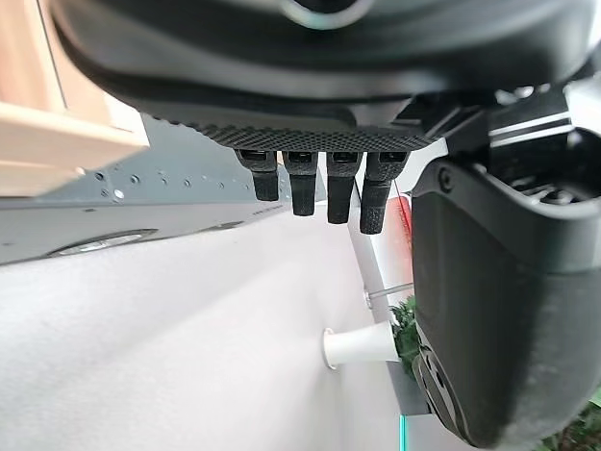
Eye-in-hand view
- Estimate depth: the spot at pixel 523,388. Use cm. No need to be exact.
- I'd say 6 cm.
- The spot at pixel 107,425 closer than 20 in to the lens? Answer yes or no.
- no
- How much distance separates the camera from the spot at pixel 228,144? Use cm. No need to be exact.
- The camera is 9 cm from the spot at pixel 228,144.
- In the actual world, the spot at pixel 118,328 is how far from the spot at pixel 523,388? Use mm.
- My estimate is 828 mm.
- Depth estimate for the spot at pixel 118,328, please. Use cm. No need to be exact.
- The spot at pixel 118,328 sits about 71 cm away.
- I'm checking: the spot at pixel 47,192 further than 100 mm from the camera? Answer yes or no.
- yes
